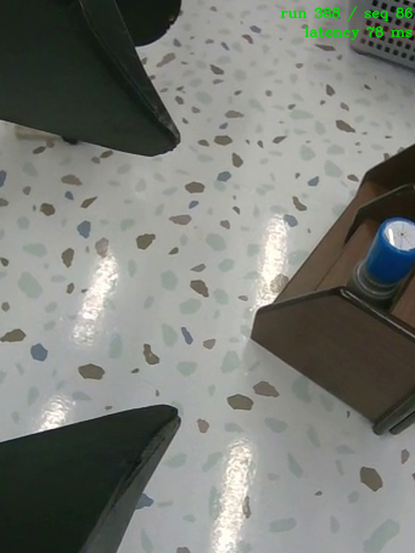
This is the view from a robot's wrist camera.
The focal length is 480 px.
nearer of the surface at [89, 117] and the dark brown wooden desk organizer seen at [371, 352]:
the surface at [89, 117]
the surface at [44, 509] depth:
82 millimeters
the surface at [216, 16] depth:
612 millimeters
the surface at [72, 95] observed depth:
105 millimeters
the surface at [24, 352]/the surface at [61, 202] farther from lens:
the surface at [61, 202]
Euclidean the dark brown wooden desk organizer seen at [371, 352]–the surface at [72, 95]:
248 millimeters
